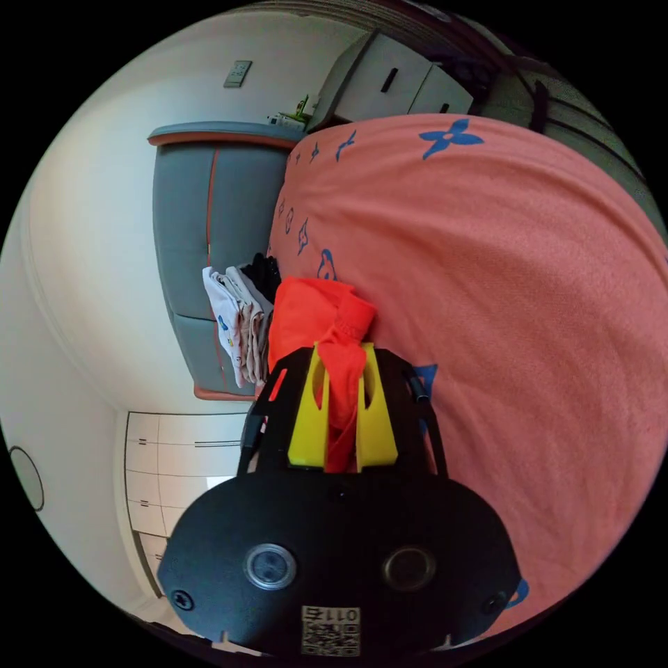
(1) Quick one: depth of the spot at pixel (378, 488)? No need to be exact.
Solution: 4 cm.
(2) Camera distance of the spot at pixel (346, 509)? No need to be exact.
Solution: 4 cm.
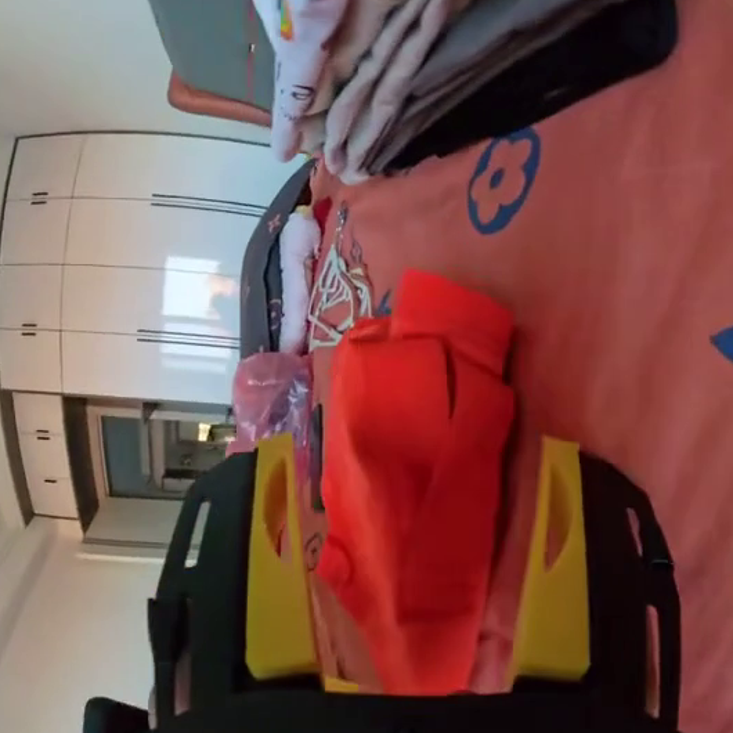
(3) Quick one: depth of the spot at pixel (531, 264)? No need to be exact.
Solution: 19 cm.
(4) Camera distance of the spot at pixel (522, 331)? No need to be exact.
Solution: 19 cm.
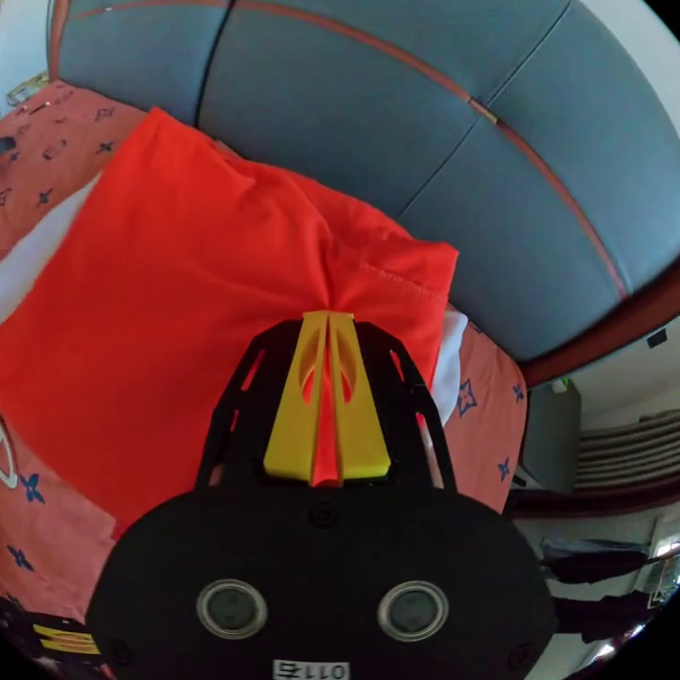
(5) Quick one: depth of the spot at pixel (225, 516)? No need to be exact.
Solution: 4 cm.
(6) Camera distance of the spot at pixel (359, 494)? No need to be exact.
Solution: 5 cm.
